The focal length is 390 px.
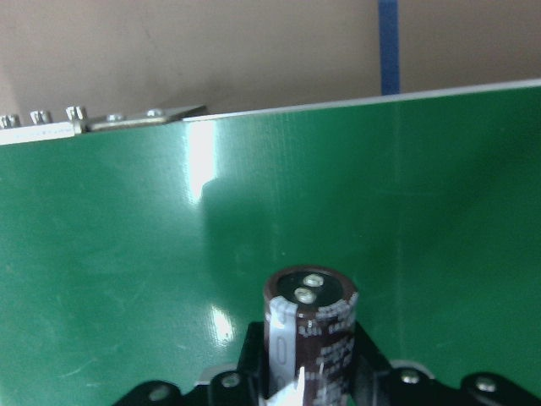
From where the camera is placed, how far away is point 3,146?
15.5 cm

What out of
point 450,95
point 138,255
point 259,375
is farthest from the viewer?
point 138,255

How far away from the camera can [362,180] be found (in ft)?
0.52

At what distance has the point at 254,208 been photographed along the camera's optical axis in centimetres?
16.1

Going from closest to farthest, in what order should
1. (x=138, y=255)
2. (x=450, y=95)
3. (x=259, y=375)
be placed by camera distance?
(x=259, y=375), (x=450, y=95), (x=138, y=255)

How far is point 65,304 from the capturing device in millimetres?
175

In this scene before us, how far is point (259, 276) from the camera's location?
0.17 meters

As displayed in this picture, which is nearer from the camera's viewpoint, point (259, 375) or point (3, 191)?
point (259, 375)

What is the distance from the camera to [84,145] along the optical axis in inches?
6.09

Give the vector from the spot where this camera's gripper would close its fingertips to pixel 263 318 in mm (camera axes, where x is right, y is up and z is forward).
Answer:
(-17, 7, 15)

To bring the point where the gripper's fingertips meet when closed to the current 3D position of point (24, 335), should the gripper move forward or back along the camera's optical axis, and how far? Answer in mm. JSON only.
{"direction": "forward", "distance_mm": 19}

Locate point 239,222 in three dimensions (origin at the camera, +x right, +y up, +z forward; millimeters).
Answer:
(-14, -8, 163)

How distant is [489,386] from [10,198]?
184mm

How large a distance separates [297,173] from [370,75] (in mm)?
87

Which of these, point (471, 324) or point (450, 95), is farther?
point (471, 324)

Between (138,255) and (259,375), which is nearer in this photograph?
(259,375)

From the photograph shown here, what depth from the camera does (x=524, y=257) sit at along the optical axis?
164 millimetres

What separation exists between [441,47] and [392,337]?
0.15 metres

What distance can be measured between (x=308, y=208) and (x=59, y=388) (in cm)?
14.7

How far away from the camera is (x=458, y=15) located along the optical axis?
7.81 inches

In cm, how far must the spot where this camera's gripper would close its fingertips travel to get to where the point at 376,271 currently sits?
4.4

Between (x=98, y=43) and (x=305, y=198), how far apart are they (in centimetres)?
14.3

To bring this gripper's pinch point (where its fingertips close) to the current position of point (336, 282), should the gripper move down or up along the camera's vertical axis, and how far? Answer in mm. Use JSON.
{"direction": "up", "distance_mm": 32}

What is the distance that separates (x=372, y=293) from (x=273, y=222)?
0.177 feet

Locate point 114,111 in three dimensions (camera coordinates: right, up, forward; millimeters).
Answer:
(-89, 51, 218)

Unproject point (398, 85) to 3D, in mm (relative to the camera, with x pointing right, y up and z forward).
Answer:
(66, 63, 209)

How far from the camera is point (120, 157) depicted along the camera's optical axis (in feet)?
0.51
